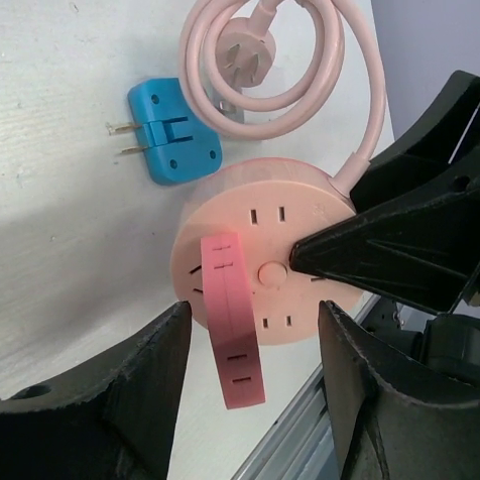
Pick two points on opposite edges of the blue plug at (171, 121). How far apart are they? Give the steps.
Actual span ~ 6.5 cm
Edges: (155, 79), (193, 180)
Span in pixels = sqrt((193 - 155)**2 + (180 - 79)**2) = 108 px
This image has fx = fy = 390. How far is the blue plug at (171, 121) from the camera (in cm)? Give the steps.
Depth = focal length * actual span / span in pixels = 390 * 6.5 / 108 = 23.5 cm
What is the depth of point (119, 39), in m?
0.235
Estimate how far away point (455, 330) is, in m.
0.397
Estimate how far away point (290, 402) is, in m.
0.366
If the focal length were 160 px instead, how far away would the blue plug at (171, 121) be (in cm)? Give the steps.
Depth = focal length * actual span / span in pixels = 160 * 6.5 / 108 = 9.6 cm
